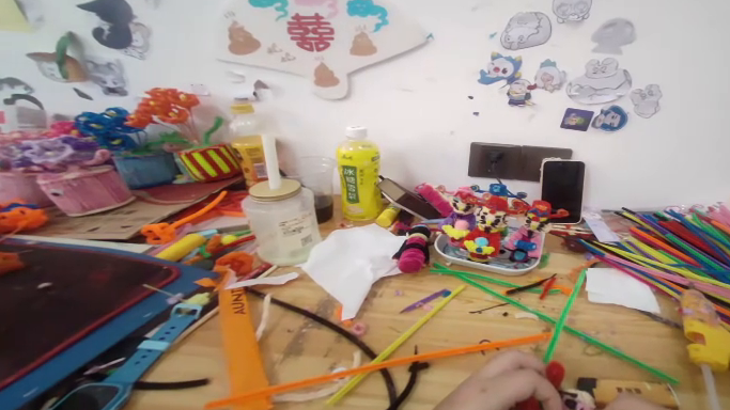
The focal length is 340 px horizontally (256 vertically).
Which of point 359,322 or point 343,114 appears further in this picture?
point 343,114

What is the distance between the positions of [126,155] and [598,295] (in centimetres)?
77.6

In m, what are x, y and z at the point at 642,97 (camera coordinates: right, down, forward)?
(0.398, -0.206, 0.385)

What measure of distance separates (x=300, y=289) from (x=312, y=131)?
335 mm

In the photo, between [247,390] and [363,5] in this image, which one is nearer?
[247,390]

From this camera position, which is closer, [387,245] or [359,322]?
[359,322]

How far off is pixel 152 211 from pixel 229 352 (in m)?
0.329

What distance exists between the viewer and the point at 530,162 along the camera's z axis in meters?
0.507

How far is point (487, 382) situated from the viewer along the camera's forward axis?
241 mm

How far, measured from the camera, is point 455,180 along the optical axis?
23.16 inches

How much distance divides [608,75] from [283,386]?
59.5 centimetres

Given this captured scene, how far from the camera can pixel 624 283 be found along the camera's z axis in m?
0.378

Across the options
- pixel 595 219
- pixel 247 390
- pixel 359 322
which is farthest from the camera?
pixel 595 219

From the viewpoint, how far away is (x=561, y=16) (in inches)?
14.07

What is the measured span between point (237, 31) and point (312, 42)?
4.48 inches

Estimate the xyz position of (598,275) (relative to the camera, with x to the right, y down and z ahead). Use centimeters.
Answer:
(29.3, 12.7, 39.7)

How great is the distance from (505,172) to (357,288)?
0.317 metres

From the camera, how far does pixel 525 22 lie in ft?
1.254

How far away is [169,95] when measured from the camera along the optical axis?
626mm

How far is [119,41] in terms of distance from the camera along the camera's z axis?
628mm

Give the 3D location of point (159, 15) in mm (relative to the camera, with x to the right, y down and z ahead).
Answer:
(-295, -378, 575)

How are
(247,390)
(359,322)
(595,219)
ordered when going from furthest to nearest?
1. (595,219)
2. (359,322)
3. (247,390)

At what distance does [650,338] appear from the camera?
1.059 feet
